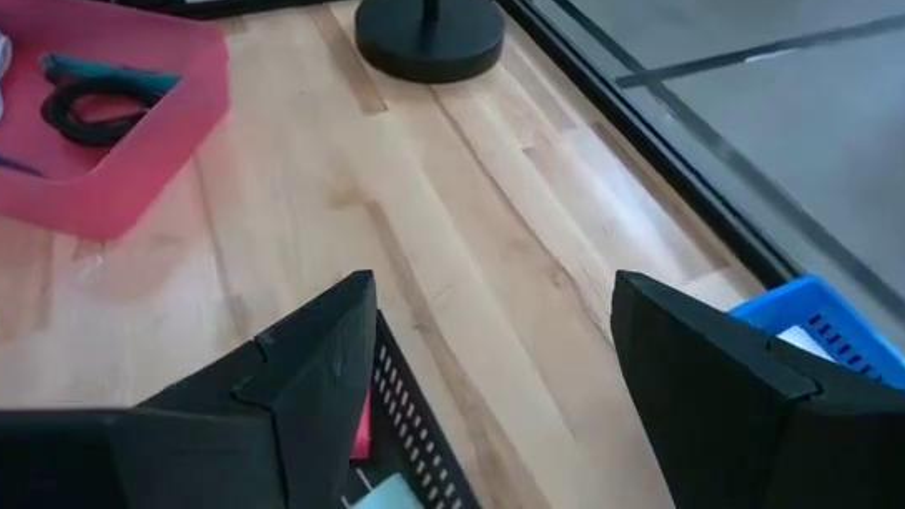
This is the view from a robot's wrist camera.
the blue bin at (801, 303) forward offset from the fingertips along the approach axis (millimetres):
193
wrist image vertical delta from the gripper's centerline to the blue bin at (801, 303) (millimetres):
116 down
the blue bin at (801, 303) left/right of gripper:
right
the pink bin at (98, 187) horizontal offset from tool tip (millimetres):
234 to the left
